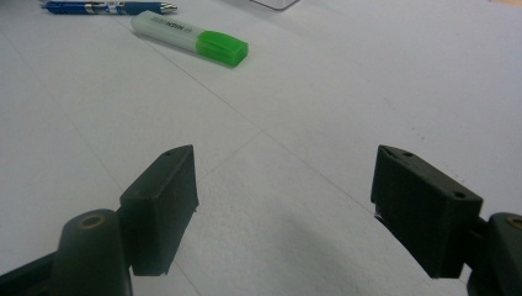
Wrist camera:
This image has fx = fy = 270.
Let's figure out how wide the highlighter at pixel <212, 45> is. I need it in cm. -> Approx. 2.1 centimeters.
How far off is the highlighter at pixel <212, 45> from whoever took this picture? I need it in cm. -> Approx. 22.5 centimeters.
